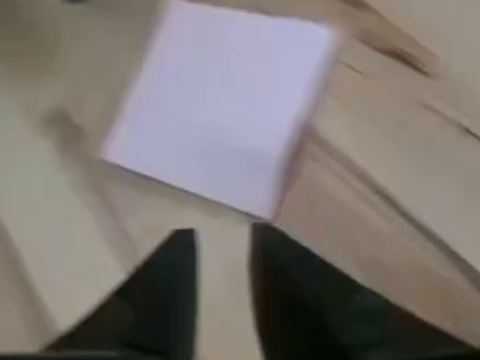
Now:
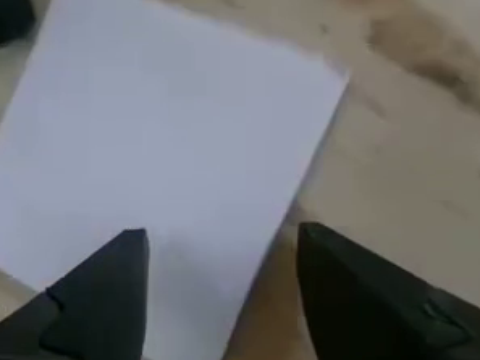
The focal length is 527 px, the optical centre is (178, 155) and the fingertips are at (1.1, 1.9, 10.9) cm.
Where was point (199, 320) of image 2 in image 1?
[248, 181]
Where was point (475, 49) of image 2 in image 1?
[412, 36]
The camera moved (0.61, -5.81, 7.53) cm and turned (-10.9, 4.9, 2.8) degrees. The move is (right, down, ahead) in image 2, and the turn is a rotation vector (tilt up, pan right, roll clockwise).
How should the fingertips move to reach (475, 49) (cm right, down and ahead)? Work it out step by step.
Same point in image 1: (412, 36)
Lens distortion: small
Without the rotation = (412, 36) rotated by (10.9, -4.9, -2.8) degrees = (364, -80)
Parallax in y = -80 - 49 = -129 px
Pixels from centre = -80 - 155 = -235 px
Depth = (focal length * move down - pixels from centre * move ahead) / parallax = (527 * (-5.81) - (-235) * 7.53) / (-129) = (-3061.87 - (-1769.55)) / (-129) = -1292.32 / (-129) = 10.0 cm
Right of the camera = (x - centre x) * depth / focal length = (475 - 178) * 10.0 / 527 = 5.6 cm
Down from the camera = (y - centre y) * depth / focal length = (49 - 155) * 10.0 / 527 = -2.0 cm
From the fingertips = (right, down, depth) - fingertips = (5.6, -2.0, 10.0) - (1.1, 1.9, 10.9) = (4.5, -3.9, -0.9) cm
Between the fingers? no
